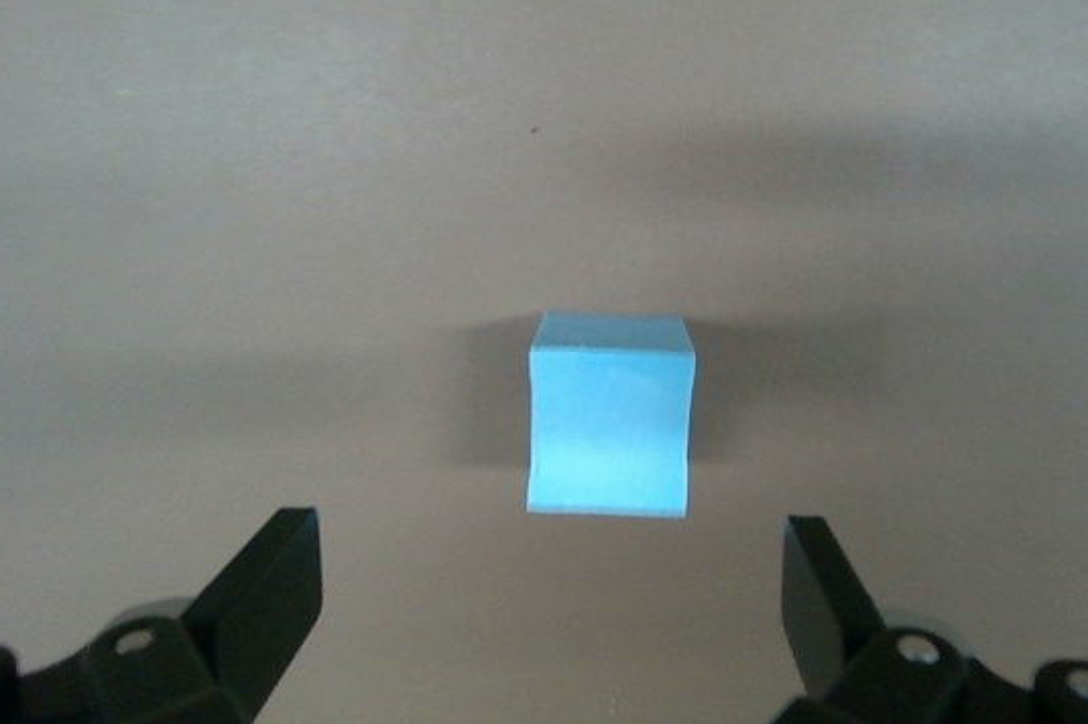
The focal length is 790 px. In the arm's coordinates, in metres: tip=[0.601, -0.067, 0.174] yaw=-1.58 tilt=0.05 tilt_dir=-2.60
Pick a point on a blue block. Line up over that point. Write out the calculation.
Blue block: pixel (611, 375)
Going straight down, the gripper lands at: (563, 395)
Error right in the picture ~ 0.017 m
Error up in the picture ~ 0.007 m
Picture right, in the arm's axes = (cos(yaw), sin(yaw)) = (cos(-1.58), sin(-1.58)) = (-0.009, -1.000)
Picture up, in the arm's axes = (-sin(yaw), cos(yaw)) = (1.000, -0.009)
Move = error right * picture right + error up * picture up = 0.017 * (-0.009, -1.000) + 0.007 * (1.000, -0.009) = (0.007, -0.017) m
Target = tip + move = (0.601, -0.067) + (0.007, -0.017) = (0.608, -0.084) m
Distance to move = sqrt(0.007**2 + (-0.017)**2) = 0.018 m
Lined up before moving (within 0.02 m)? 0.018 < 0.02, so yes
